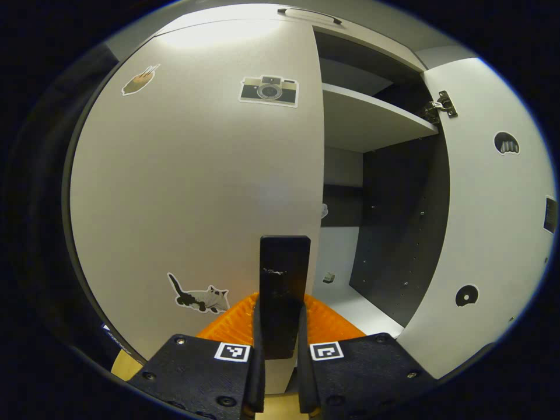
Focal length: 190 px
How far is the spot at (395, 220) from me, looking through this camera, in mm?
326 mm
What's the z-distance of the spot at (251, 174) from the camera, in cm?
12.9 cm
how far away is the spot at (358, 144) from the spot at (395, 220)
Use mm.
201 mm
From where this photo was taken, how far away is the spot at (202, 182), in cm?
12.4 cm
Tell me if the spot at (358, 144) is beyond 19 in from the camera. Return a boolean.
false
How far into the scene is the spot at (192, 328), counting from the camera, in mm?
136 mm
